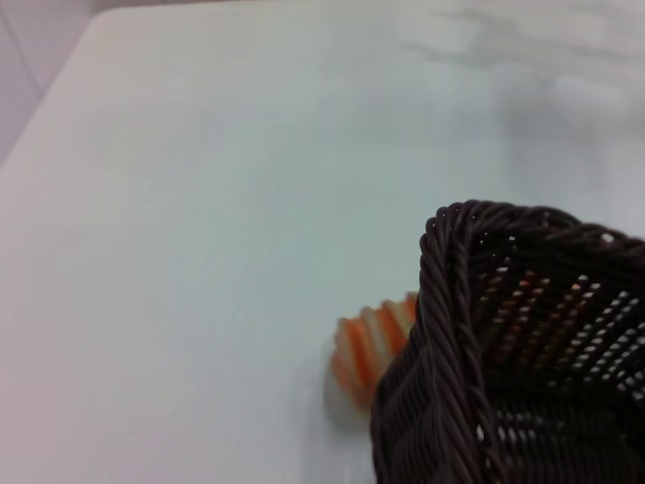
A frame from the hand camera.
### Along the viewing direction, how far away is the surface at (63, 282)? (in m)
0.454 m.

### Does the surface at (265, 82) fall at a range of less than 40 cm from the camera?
No.

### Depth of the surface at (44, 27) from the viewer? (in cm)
62.4 cm.

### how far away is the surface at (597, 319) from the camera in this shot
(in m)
0.336 m.

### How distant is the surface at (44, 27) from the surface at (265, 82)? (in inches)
9.1 in.

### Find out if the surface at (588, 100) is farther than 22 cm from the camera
Yes.

